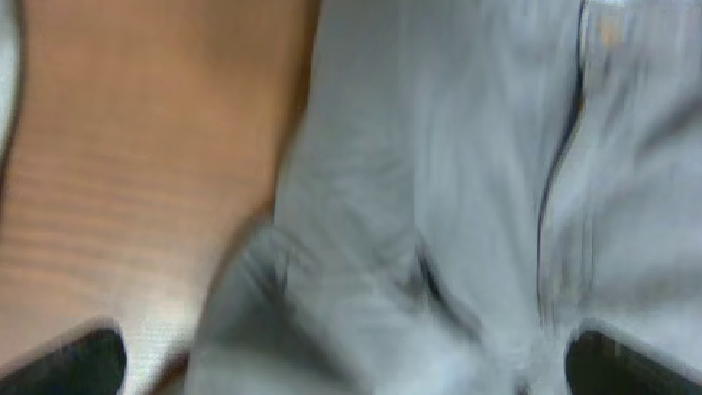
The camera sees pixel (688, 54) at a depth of 32.9 centimetres.
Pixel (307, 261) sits 28.0 centimetres from the camera.
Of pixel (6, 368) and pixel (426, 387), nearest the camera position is pixel (6, 368).
